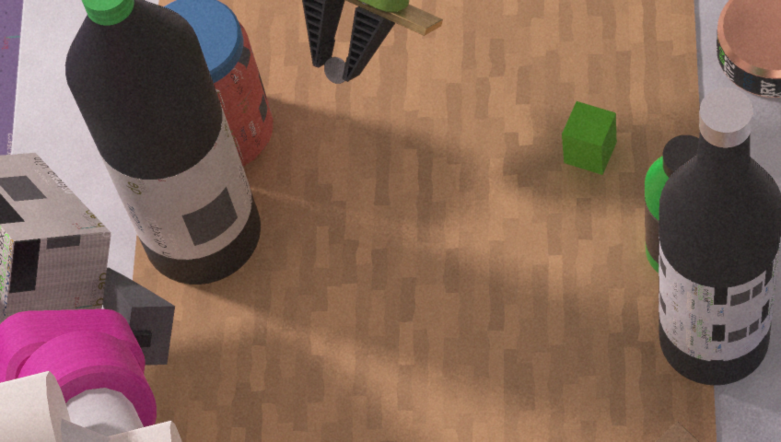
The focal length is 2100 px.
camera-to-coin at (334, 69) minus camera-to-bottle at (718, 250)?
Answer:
0.21 m behind.
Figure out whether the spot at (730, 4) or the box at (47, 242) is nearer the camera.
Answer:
It's the box at (47, 242).
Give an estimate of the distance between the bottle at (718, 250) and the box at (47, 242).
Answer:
approx 0.42 m
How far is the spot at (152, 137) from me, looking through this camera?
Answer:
Roughly 1.34 m.
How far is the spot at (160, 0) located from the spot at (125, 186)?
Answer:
approx 0.28 m
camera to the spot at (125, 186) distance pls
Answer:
The camera is 1.41 m from the spot at (125, 186).
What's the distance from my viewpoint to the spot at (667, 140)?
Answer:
It's roughly 1.53 m from the lens.
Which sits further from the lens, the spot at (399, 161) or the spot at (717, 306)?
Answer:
The spot at (399, 161).
